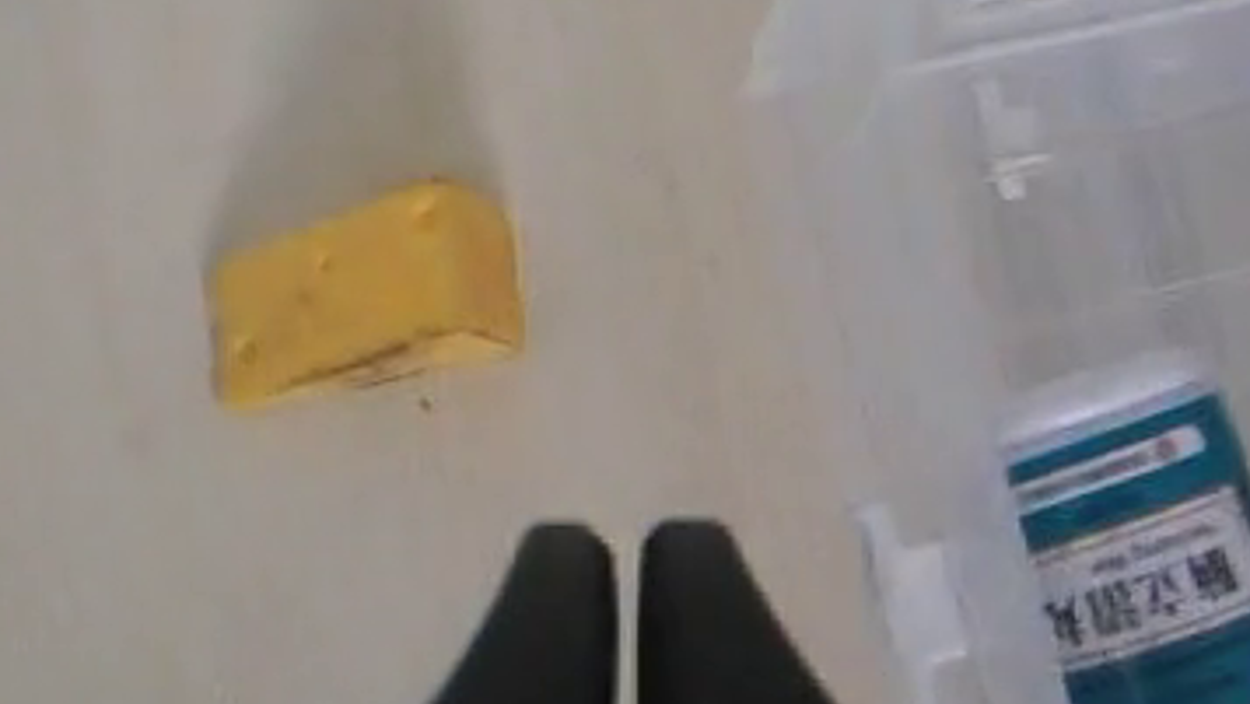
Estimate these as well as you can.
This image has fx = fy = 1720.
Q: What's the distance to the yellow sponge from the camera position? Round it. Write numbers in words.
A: Fifteen inches
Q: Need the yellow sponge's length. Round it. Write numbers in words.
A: Three inches
